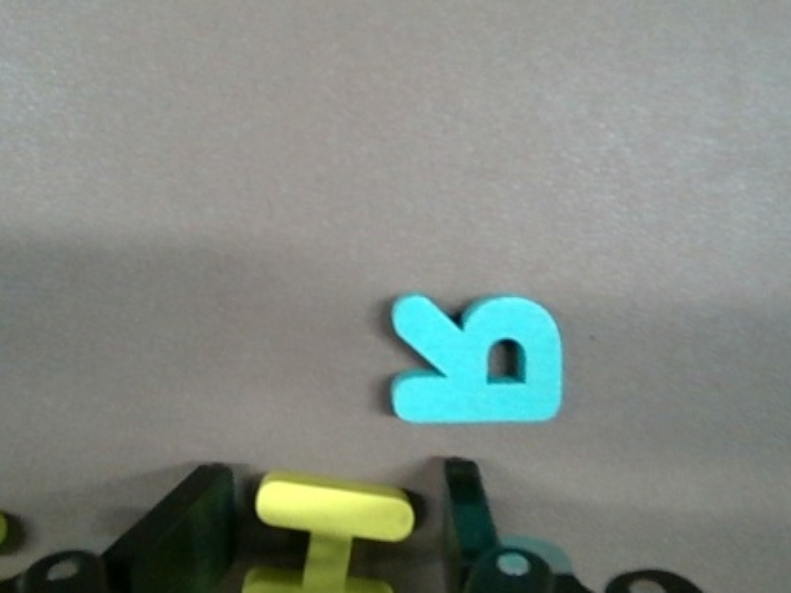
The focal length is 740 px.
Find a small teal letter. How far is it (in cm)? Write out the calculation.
Position in the image: (460, 393)
Edges: (425, 358), (561, 358)
Apparent size = 561 - 425 = 136 px
True size ~ 2.7 cm
Distance from the camera = focal length * true size / apparent size = 740 * 2.7 / 136 = 14.7 cm
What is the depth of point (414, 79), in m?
0.151
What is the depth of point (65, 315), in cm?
14.7
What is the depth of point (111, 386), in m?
0.148
